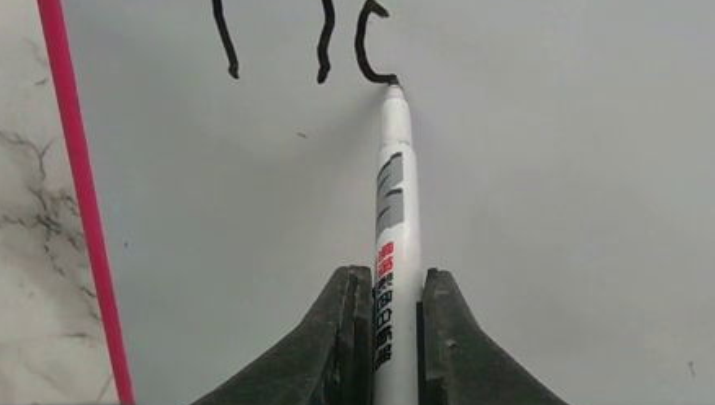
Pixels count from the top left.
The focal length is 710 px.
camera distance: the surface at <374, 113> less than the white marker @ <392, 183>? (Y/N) N
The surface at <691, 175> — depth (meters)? approximately 0.227 m
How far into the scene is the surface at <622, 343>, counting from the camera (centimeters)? approximately 28.1 cm
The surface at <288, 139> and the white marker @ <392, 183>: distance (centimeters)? approximately 6.4 cm
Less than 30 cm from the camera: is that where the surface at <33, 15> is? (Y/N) N
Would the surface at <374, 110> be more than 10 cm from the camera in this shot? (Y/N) Y
